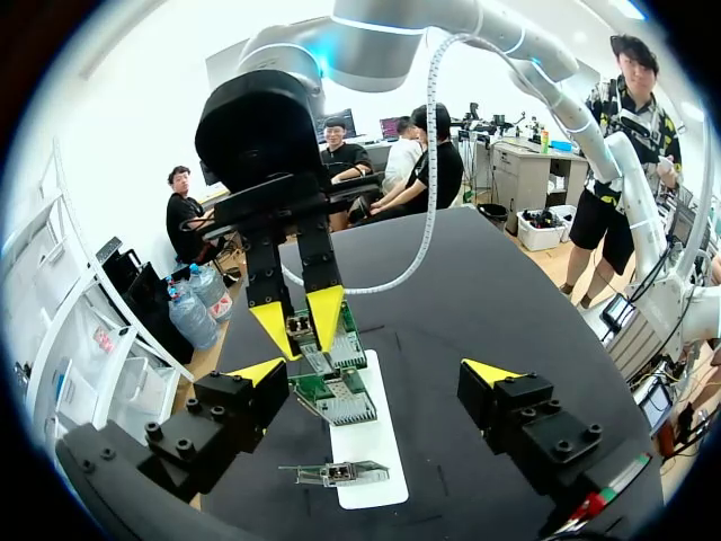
<question>Next: the surface at 190,292 or the surface at 437,260, which is closer to the camera? Answer in a sentence.</question>
<answer>Comparing the surface at 190,292 with the surface at 437,260, the nearer to the camera is the surface at 437,260.</answer>
<question>Estimate depth: the surface at 391,331. Use cm. Answer in a sentence.</question>
<answer>The camera is separated from the surface at 391,331 by 37.8 cm.</answer>
<question>Give me the range from the camera to the surface at 523,408. Use cm. Answer in a sentence.</question>
<answer>The surface at 523,408 is at a depth of 6.1 cm.</answer>
<question>What's the z-distance of the surface at 312,476 from the camera? Use cm. Answer in a sentence.</question>
<answer>The camera is separated from the surface at 312,476 by 13.0 cm.</answer>
<question>Looking at this photo, what's the depth of the surface at 403,418? Use cm. Answer in a sentence.</question>
<answer>The distance from the camera to the surface at 403,418 is 26.2 cm.</answer>
<question>dist the surface at 190,292 to the surface at 391,331? Use cm. Answer in a sentence.</question>
<answer>The 3D distance between the surface at 190,292 and the surface at 391,331 comes to 157.5 cm.</answer>
<question>How long would a straight line from the surface at 437,260 to the surface at 523,408 be? Use cm. Answer in a sentence.</question>
<answer>The surface at 523,408 lies at a distance from the surface at 437,260 of about 45.5 cm.</answer>
<question>Does the surface at 254,455 sit beyond the 45 cm mark from the camera? Return a boolean.</question>
<answer>false</answer>
